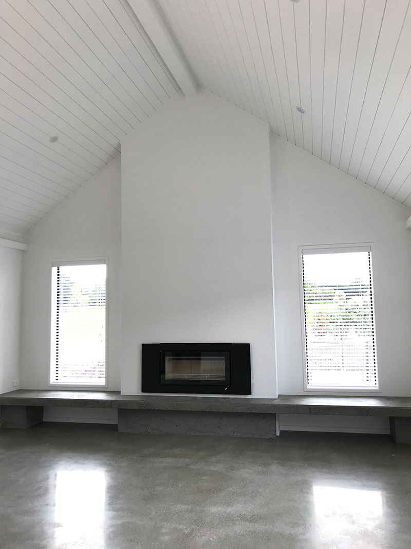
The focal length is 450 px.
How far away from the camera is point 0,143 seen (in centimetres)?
481

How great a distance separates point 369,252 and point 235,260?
1687 mm

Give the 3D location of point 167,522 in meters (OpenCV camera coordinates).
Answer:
(-0.28, 1.82, 3.28)

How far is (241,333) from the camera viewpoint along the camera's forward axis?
557 cm

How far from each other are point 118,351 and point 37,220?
2.34 m

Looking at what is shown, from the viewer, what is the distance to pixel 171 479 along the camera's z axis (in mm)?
4086

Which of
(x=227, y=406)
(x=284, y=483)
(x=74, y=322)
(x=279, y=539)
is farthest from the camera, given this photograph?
(x=74, y=322)

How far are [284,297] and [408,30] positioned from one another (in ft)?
11.9

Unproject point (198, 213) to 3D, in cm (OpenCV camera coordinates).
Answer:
(-9, -80, 585)

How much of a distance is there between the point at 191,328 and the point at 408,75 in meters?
3.74

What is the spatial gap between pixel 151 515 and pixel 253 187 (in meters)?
3.88

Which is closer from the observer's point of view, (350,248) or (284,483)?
(284,483)

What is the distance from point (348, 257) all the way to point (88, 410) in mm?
4122

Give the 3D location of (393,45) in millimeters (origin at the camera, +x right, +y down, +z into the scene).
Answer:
(1181, -1435, 2797)

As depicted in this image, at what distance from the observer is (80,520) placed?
3.37 metres

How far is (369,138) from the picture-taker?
4266mm

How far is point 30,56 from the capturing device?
4.07 m

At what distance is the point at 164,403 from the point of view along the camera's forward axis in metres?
5.36

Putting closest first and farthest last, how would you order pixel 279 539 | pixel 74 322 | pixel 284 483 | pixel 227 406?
pixel 279 539 → pixel 284 483 → pixel 227 406 → pixel 74 322

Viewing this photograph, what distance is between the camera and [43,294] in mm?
6586

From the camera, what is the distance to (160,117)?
610cm

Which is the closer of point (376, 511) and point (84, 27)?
point (376, 511)
